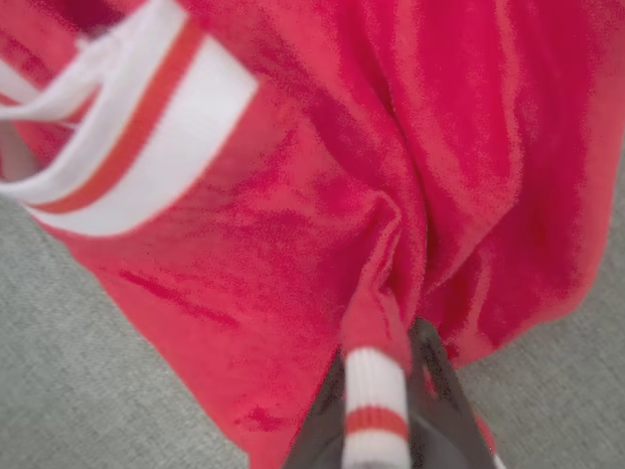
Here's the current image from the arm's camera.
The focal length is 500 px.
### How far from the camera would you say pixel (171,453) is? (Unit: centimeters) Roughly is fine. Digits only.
14

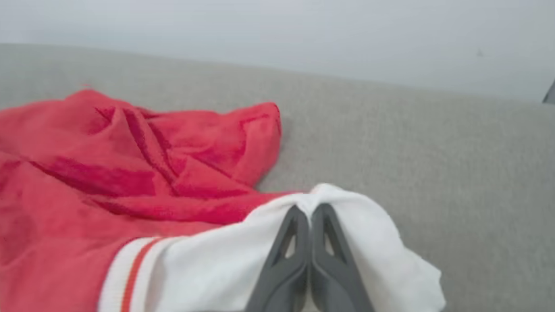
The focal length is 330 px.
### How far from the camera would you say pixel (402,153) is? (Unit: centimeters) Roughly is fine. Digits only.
28

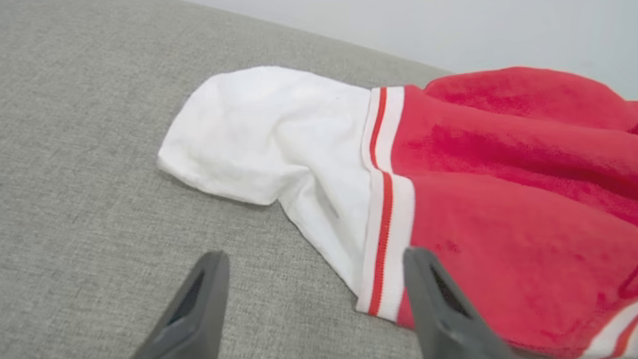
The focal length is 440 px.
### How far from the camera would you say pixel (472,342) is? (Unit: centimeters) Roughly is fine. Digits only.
7

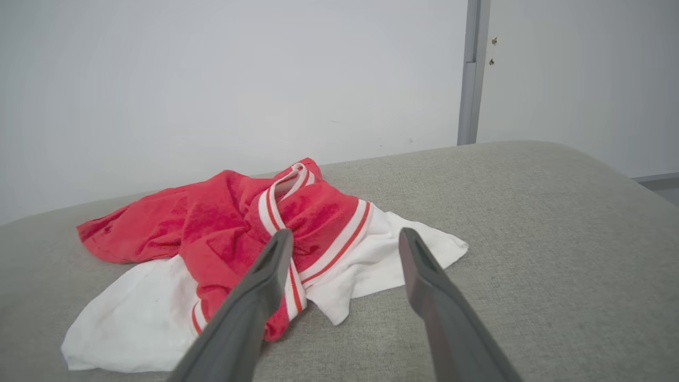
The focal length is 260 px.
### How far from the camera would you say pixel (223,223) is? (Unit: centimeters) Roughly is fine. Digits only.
25

